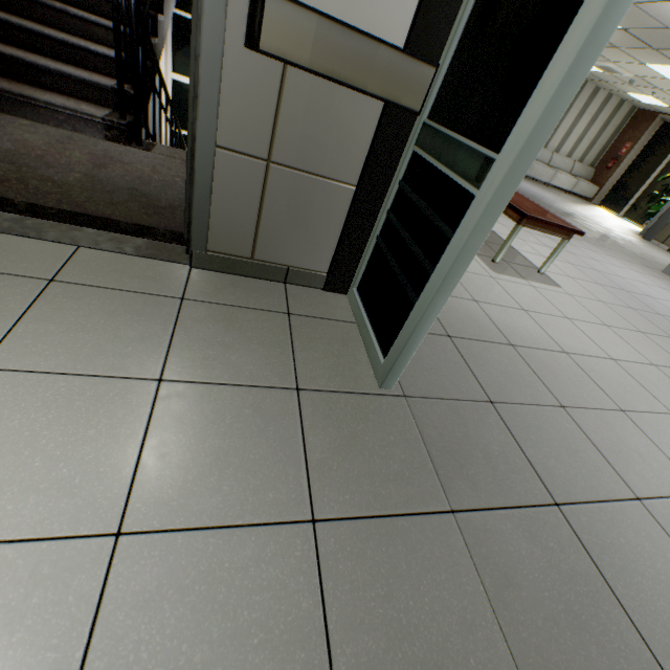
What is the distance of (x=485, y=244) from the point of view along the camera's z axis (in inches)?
154

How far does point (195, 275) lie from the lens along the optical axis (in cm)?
172

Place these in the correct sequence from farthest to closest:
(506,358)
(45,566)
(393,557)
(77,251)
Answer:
(506,358) → (77,251) → (393,557) → (45,566)

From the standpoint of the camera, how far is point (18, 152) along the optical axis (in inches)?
84.0

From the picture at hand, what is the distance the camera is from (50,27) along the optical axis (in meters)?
2.88

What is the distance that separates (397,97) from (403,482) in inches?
59.8

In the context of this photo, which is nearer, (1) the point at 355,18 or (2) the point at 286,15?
(2) the point at 286,15

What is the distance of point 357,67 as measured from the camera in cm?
130

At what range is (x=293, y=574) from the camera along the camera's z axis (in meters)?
0.87

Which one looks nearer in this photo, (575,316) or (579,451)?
(579,451)

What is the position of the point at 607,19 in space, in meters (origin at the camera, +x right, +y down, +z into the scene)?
(0.61, -0.71, 0.75)

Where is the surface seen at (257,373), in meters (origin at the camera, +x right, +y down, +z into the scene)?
(-0.32, 0.15, 1.35)

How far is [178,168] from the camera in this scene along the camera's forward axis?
2.77 metres

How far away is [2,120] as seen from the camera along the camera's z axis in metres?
2.41

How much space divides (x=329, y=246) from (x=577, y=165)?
16.5m

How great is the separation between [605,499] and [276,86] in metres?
2.18

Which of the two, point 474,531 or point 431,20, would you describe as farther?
point 431,20

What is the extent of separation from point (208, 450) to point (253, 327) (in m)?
0.65

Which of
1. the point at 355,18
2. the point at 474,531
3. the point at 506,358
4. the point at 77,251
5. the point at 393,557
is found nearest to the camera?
the point at 393,557

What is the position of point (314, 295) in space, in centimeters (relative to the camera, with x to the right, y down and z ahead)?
(-12, -23, 193)

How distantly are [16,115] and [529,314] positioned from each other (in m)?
4.26

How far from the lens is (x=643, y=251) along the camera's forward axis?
7598mm

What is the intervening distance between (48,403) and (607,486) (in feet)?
7.13
